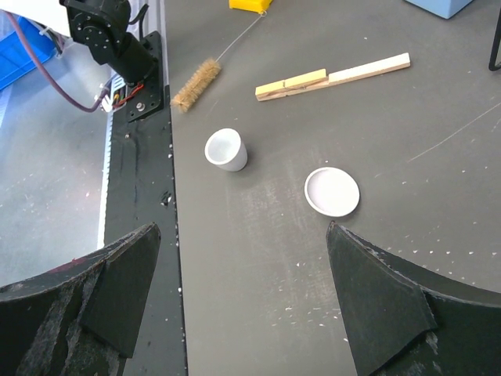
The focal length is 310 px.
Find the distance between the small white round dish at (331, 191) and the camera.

It's about 11.8 in away.

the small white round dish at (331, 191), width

I'd estimate 2.1 in.

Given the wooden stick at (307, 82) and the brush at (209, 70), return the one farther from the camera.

The brush, by depth.

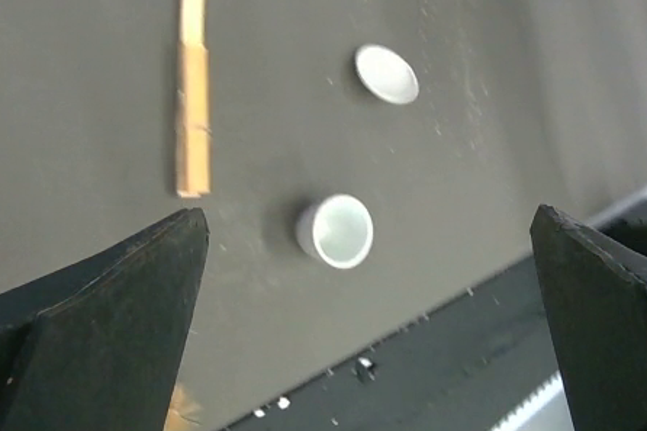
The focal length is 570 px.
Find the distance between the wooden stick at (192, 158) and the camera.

It's about 12.9 in away.

